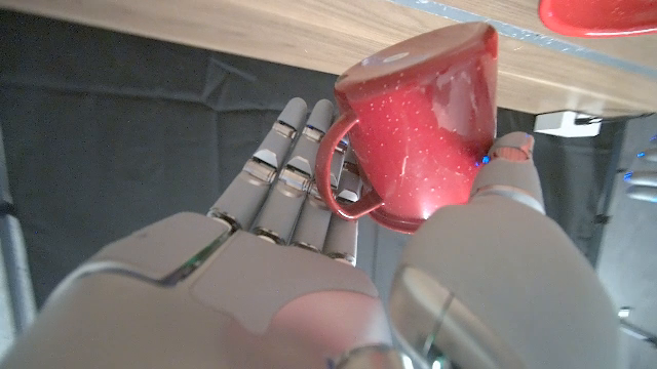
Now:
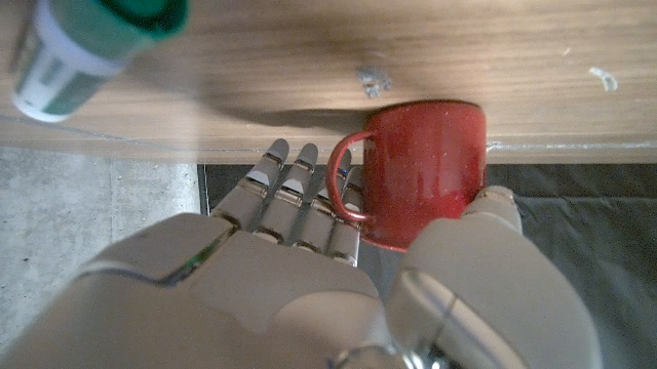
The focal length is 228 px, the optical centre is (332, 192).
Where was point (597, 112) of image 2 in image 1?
out of view
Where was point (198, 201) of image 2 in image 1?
out of view
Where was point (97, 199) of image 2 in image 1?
out of view
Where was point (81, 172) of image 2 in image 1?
out of view
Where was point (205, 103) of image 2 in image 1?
out of view
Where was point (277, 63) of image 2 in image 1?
out of view
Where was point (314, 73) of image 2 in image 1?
out of view
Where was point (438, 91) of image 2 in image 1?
out of view
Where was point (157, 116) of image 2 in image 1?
out of view
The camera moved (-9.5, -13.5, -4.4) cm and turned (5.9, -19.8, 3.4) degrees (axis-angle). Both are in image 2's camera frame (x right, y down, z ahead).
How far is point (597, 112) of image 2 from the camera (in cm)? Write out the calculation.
Same point in image 1: out of view, so can't triangulate
Depth ~ 14.8 cm
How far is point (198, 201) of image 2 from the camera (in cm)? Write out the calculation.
Same point in image 1: out of view, so can't triangulate
Depth ~ 67.8 cm
